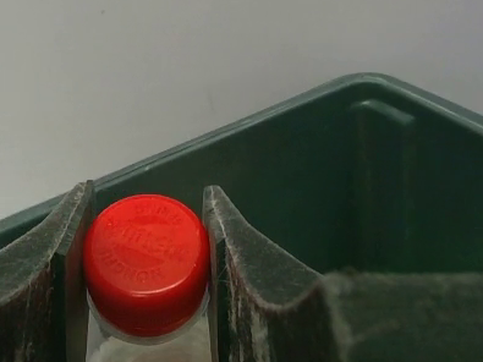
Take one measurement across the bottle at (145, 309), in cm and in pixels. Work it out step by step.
True size ≈ 2.7 cm
Endpoints: (91, 309), (206, 309)
Apparent size = 206 - 91 = 115 px
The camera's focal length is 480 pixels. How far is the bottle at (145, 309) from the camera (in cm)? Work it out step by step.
Distance from the camera = focal length * true size / apparent size = 480 * 2.7 / 115 = 11.3 cm
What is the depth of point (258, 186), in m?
0.299
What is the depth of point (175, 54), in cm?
33.8
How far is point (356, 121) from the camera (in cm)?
29.4
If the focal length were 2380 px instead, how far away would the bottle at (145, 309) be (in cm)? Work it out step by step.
Distance from the camera = focal length * true size / apparent size = 2380 * 2.7 / 115 = 55.9 cm
